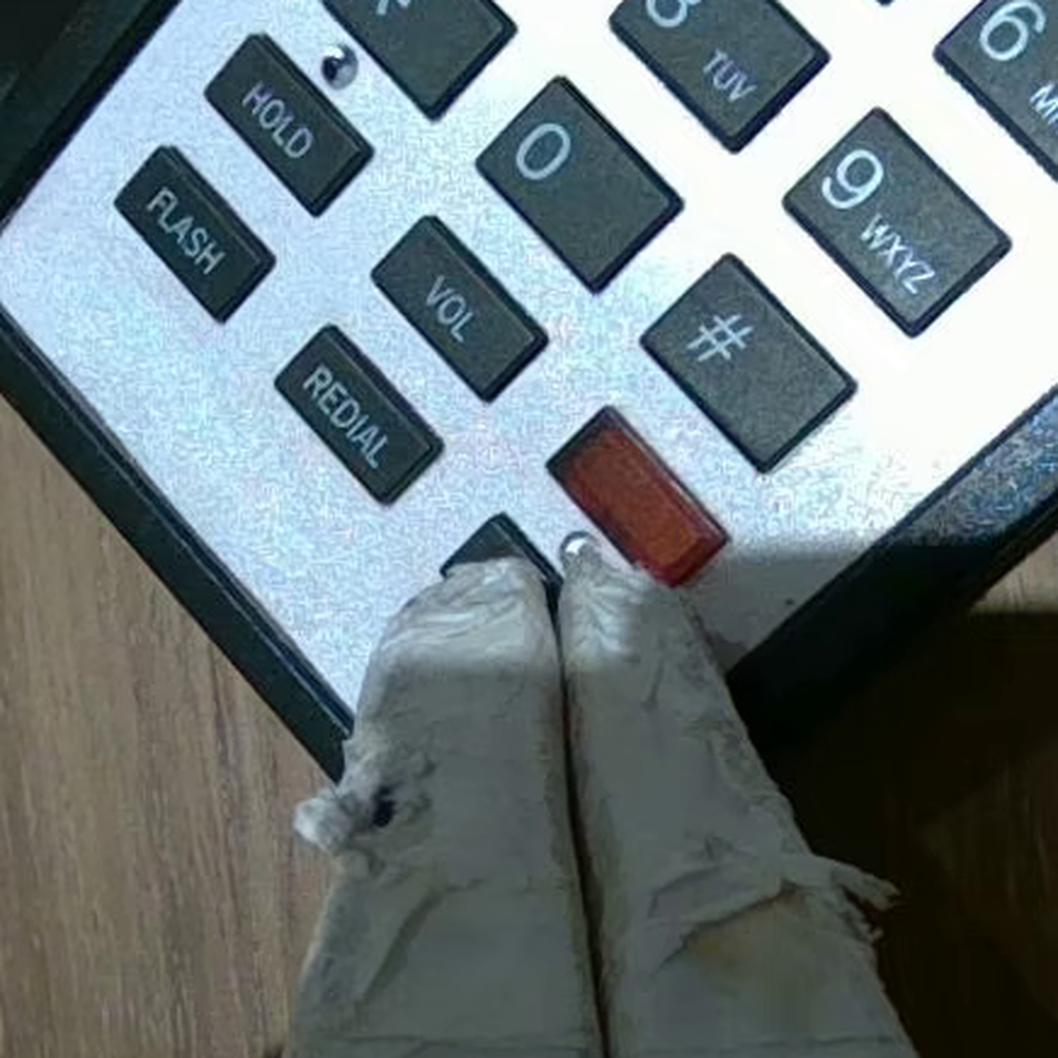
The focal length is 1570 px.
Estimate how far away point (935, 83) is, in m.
0.120
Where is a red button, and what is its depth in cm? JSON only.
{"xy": [629, 491], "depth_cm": 12.9}
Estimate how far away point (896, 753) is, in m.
0.157
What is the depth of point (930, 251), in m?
0.120
